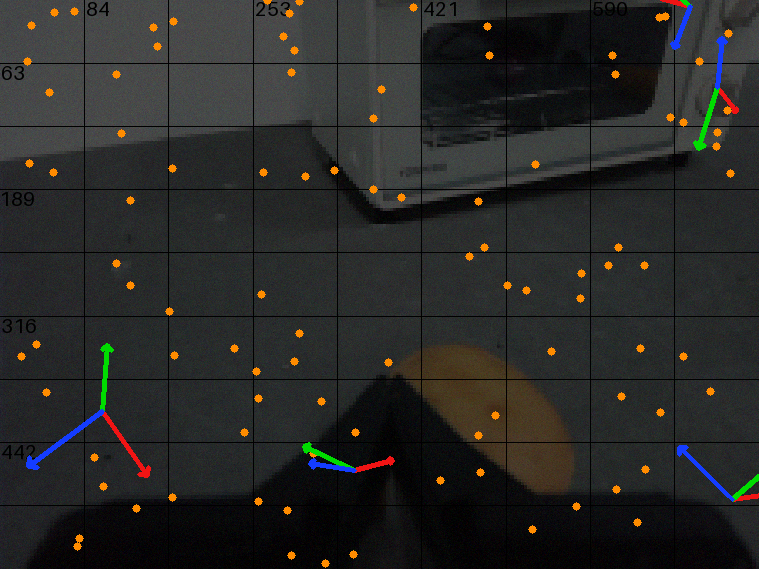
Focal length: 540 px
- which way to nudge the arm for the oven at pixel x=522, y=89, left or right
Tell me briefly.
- I'm going with right.
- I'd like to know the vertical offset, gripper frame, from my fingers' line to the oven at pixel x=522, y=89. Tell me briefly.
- The oven at pixel x=522, y=89 is 2.6 inches up.
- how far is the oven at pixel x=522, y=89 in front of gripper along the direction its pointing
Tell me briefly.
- About 14.0 inches.
